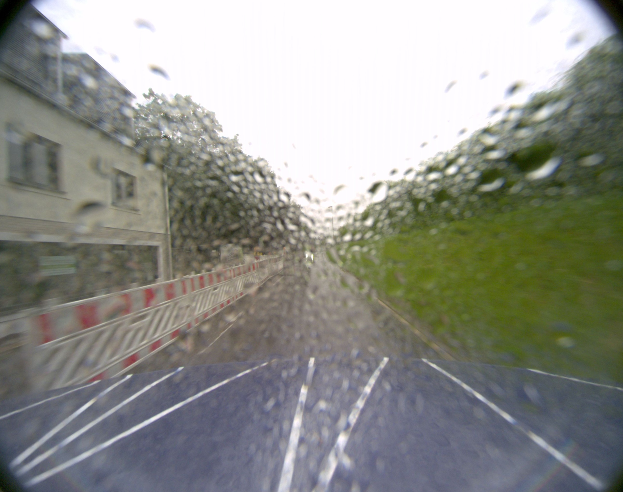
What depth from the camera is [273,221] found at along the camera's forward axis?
2672 cm

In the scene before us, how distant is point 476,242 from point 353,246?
706 inches

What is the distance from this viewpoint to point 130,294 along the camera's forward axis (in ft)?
25.9

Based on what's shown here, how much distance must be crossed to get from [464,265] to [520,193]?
328cm

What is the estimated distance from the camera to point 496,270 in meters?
4.13

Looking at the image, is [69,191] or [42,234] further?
[69,191]

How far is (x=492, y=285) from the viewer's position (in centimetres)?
395

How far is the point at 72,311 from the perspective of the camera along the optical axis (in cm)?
603

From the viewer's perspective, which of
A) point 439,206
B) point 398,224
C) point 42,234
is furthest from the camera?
point 398,224

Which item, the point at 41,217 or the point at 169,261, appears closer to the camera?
the point at 41,217

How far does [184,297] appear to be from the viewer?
152 inches

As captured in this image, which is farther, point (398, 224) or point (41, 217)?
point (398, 224)

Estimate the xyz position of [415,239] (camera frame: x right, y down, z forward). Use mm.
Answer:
(4330, -385, 9196)

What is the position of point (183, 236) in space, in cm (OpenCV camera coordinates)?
(-1144, -111, 1937)

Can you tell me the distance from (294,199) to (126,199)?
49501 millimetres

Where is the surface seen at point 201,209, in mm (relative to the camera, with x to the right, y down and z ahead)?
(-8530, -2964, 16797)

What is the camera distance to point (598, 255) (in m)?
2.99

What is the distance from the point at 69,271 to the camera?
20.2ft

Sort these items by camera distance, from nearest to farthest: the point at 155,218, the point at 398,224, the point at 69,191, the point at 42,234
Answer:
1. the point at 42,234
2. the point at 69,191
3. the point at 155,218
4. the point at 398,224

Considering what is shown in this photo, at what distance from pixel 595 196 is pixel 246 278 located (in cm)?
883

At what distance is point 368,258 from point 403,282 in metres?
6.06

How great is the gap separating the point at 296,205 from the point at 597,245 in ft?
144

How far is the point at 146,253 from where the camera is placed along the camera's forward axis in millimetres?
9469
